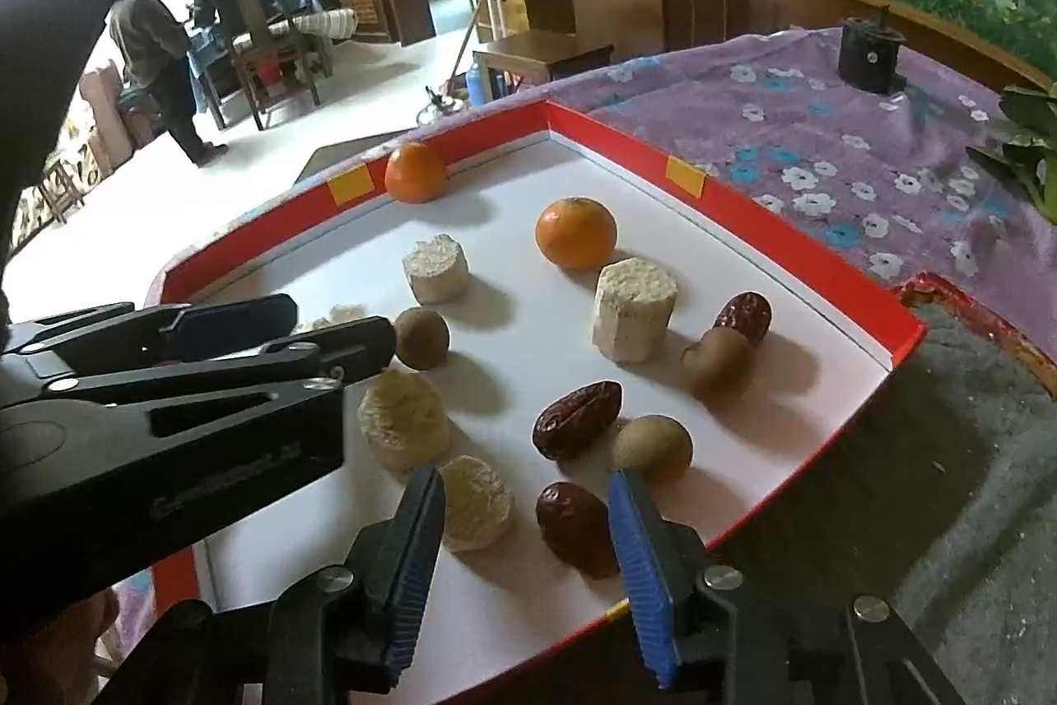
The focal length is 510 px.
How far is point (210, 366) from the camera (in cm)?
9.7
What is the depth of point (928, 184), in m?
0.244
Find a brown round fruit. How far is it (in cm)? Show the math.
Position in the image: (653, 446)
Edges: (652, 415), (652, 483)
Apparent span = 483 − 415 = 68 px
Real span ≈ 1.9 cm
Depth = focal length × real span / apparent span = 510 × 1.9 / 68 = 14.2 cm
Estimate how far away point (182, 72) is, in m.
2.014
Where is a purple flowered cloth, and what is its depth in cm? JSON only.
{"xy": [877, 175], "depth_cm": 25.5}
